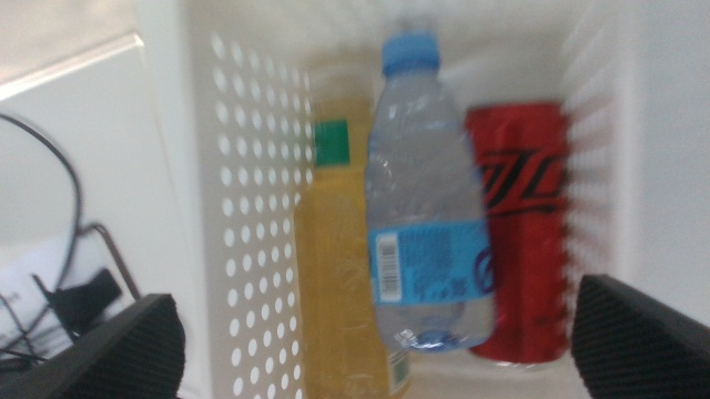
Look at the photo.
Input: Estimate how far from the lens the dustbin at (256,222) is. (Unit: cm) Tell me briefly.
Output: From the viewpoint of this photo, the dustbin at (256,222) is 27 cm away.
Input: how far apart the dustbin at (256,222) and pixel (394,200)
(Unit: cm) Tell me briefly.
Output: The real-world distance between the dustbin at (256,222) and pixel (394,200) is approximately 8 cm.
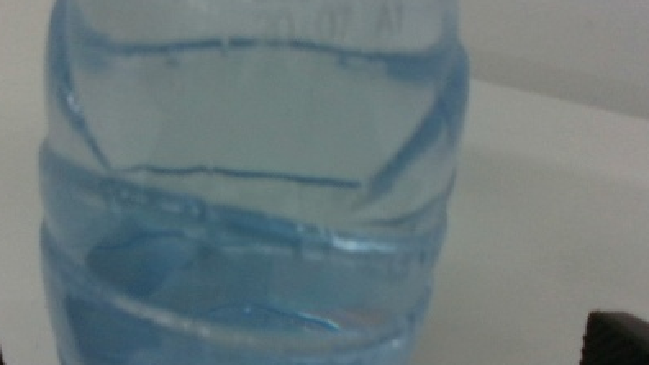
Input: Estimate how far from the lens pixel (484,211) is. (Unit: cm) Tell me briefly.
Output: From the viewpoint of this photo, pixel (484,211) is 26 cm away.
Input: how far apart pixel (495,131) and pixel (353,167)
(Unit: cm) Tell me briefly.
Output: The real-world distance between pixel (495,131) and pixel (353,167) is approximately 6 cm.
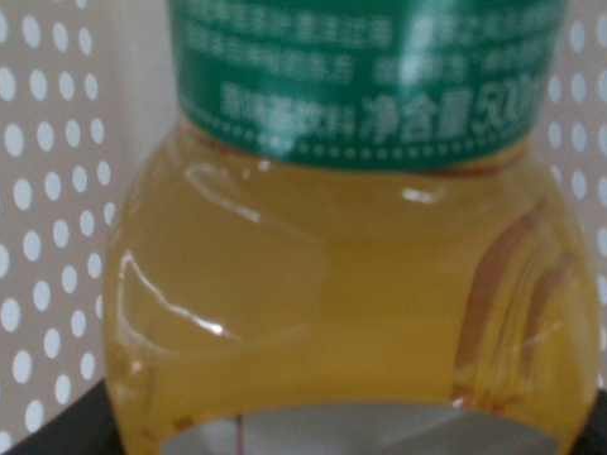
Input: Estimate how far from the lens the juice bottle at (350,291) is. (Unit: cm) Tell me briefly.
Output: From the viewpoint of this photo, the juice bottle at (350,291) is 22 cm away.
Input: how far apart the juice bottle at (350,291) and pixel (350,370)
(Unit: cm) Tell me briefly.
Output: The real-world distance between the juice bottle at (350,291) and pixel (350,370) is approximately 4 cm.
